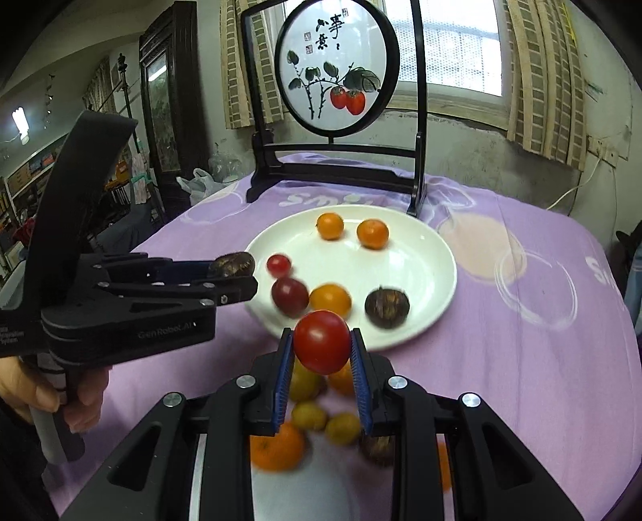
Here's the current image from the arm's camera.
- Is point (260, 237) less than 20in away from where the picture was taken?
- Yes
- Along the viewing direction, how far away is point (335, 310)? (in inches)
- 8.9in
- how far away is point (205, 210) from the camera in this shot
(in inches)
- 18.7in
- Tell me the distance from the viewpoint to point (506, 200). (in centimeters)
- 39.3cm
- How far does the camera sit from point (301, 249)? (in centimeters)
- 34.6cm
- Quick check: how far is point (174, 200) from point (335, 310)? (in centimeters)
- 180.4cm
